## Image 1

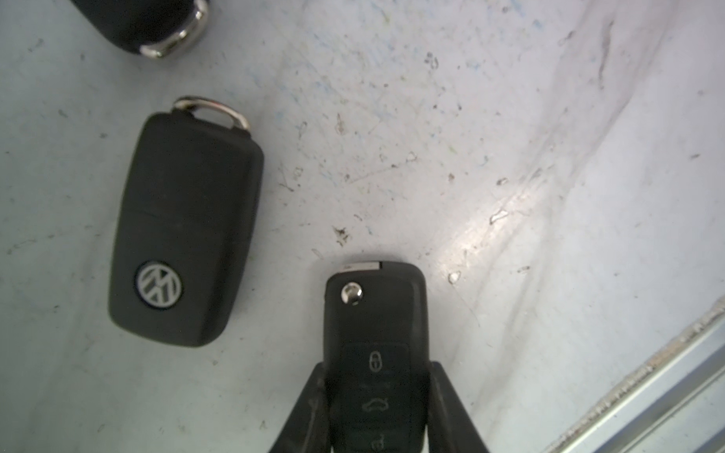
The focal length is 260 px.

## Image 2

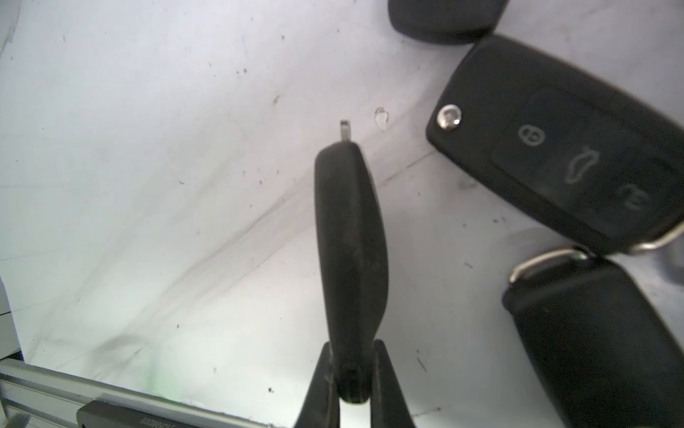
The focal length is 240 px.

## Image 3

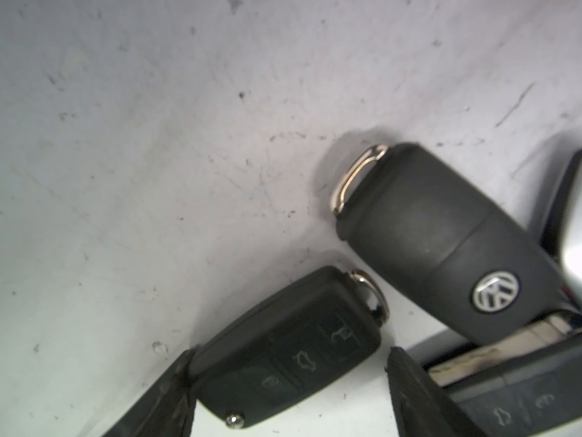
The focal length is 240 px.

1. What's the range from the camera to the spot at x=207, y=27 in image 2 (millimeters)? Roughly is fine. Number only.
109
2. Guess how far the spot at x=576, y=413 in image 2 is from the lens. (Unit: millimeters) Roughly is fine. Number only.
65
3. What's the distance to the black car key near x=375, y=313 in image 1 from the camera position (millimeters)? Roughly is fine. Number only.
78
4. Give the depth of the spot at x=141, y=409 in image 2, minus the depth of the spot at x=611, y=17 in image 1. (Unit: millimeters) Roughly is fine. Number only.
90
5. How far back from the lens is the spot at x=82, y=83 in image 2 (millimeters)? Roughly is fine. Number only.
146
